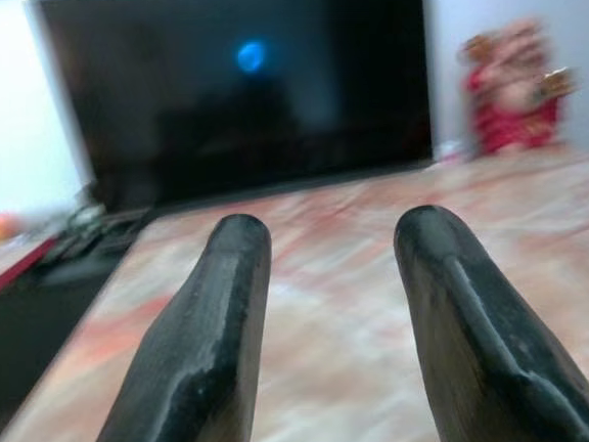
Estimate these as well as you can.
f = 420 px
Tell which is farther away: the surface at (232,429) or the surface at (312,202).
the surface at (312,202)
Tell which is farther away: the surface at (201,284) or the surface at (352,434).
the surface at (352,434)
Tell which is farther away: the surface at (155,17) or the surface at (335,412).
the surface at (155,17)
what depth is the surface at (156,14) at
87.6 cm
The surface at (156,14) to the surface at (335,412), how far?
88.6 cm
